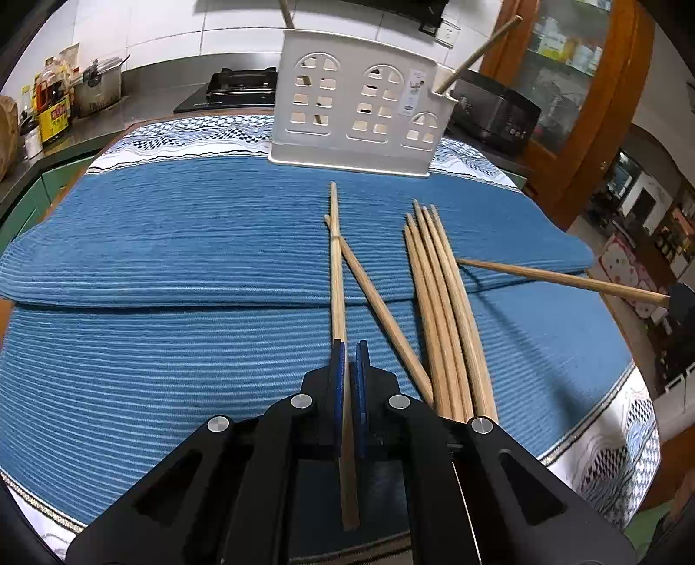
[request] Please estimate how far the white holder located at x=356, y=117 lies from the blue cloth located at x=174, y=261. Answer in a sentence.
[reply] My estimate is 0.206 m.
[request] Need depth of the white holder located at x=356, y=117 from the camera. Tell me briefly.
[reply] Close to 0.228 m.
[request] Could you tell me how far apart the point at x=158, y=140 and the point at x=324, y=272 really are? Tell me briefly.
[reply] Close to 0.318 m.
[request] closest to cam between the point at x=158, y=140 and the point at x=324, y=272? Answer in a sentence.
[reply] The point at x=324, y=272 is closer.
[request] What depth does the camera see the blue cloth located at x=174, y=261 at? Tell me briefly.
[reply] Roughly 0.144 m from the viewpoint.
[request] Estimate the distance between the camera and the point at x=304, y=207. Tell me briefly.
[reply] Looks like 0.210 m.
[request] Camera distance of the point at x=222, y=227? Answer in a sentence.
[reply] The depth is 0.175 m.
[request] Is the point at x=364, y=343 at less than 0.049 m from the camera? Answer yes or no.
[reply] no
